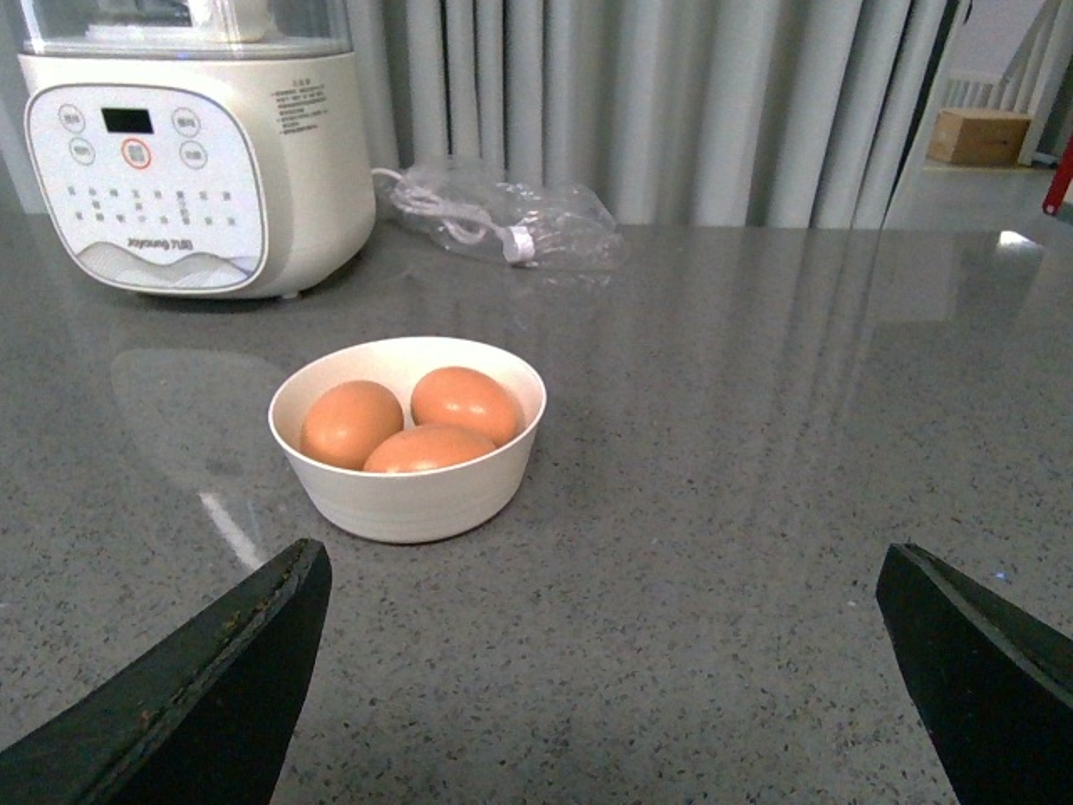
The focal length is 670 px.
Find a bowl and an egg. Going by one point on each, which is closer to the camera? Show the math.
Bowl: at (414, 507), depth ≈ 25.5 cm
Egg: at (453, 394), depth ≈ 30.7 cm
Compare the depths: 25.5 < 30.7
Closer to the camera: bowl
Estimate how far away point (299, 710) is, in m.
0.09
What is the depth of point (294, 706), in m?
0.09
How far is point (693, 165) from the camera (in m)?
0.73
